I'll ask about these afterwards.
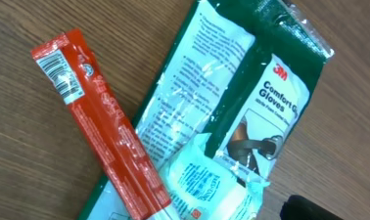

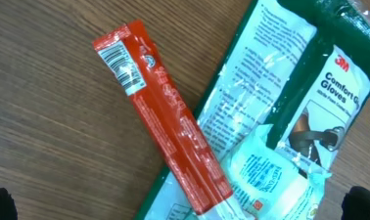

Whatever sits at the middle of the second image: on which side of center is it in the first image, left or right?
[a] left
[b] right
[a] left
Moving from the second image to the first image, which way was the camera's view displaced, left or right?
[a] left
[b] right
[b] right
